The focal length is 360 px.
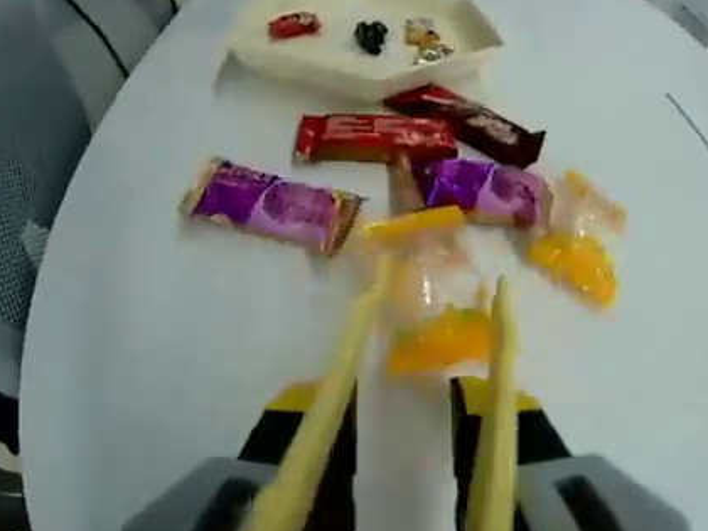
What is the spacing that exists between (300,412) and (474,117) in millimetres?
182

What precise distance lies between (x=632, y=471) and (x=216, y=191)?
0.767 feet

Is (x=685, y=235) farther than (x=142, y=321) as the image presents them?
Yes

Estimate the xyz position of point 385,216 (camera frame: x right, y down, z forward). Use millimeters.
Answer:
(15, -23, 168)

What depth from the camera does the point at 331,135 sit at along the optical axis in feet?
0.581

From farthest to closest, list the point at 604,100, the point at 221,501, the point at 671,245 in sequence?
1. the point at 604,100
2. the point at 671,245
3. the point at 221,501

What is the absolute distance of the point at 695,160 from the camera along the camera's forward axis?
20.2cm

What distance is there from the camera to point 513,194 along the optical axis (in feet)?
0.520

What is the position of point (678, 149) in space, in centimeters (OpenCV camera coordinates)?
(29.2, -9.8, 20.7)

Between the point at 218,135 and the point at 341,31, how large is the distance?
5.75 inches

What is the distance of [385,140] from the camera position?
0.580 feet

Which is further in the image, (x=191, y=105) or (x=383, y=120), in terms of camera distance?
(x=191, y=105)

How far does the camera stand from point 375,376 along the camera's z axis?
13.4 centimetres

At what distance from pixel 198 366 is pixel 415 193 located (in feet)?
0.419

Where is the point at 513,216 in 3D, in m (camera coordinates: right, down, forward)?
(0.077, -0.023, 0.159)

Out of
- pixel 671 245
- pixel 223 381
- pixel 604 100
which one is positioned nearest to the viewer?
pixel 223 381

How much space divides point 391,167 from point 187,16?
0.327m

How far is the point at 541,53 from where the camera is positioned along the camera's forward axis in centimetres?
26.3

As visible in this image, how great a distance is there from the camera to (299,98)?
8.31 inches

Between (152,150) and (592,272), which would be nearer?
(592,272)

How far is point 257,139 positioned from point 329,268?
96 millimetres

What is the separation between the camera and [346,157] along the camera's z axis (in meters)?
0.181

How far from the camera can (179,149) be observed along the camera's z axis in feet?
0.627
